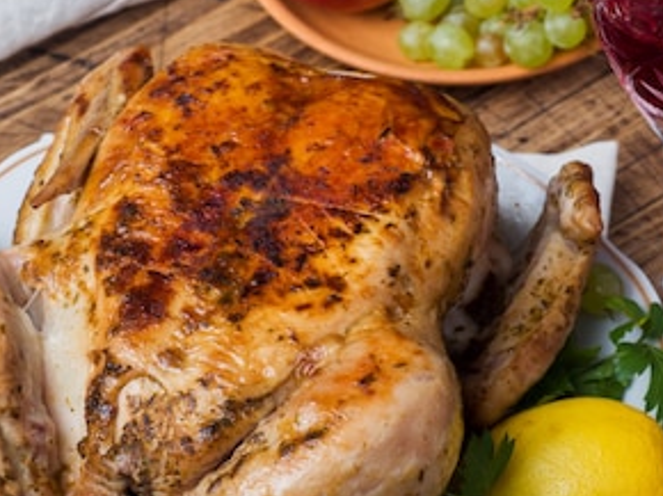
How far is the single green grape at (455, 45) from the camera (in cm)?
131.1
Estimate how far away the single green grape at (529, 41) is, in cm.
129.8
